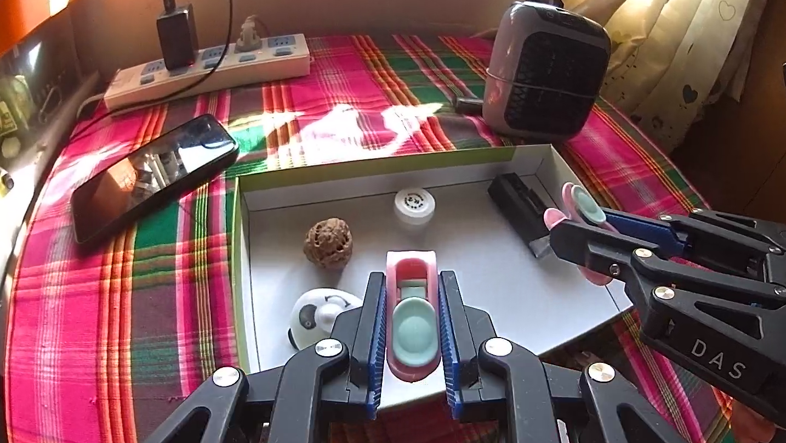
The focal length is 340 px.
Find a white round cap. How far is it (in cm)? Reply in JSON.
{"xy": [415, 205], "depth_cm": 21.6}
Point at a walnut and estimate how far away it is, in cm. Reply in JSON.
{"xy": [329, 240], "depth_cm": 18.1}
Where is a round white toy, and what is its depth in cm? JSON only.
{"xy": [314, 312], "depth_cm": 15.6}
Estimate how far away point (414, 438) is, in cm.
13.9
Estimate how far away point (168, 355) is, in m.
0.139
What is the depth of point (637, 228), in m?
0.133
